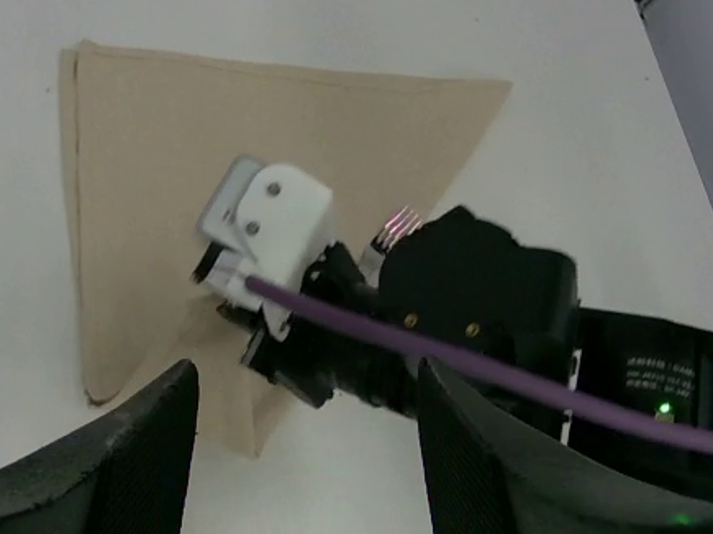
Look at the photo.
The surface at (679, 174) is how far from the camera in cm?
84.1 cm

From where this photo was taken, how far away is the surface at (464, 97) in cm?
72.4 cm

Check whether the distance from the camera to the surface at (312, 45) exceeds 90 cm. Reply YES or NO.
NO

Looking at this photo, what's the depth of the surface at (0, 228) in cm?
47.3 cm

Taking depth into account, what's the distance between the surface at (0, 228) and the surface at (312, 45) in cm?
35.5 cm

The surface at (484, 290) or the surface at (413, 190): which one is farther away from the camera?
The surface at (413, 190)

Please determine how far apart the surface at (413, 190) and the surface at (464, 97) are. Measure in cm.
14.6 cm

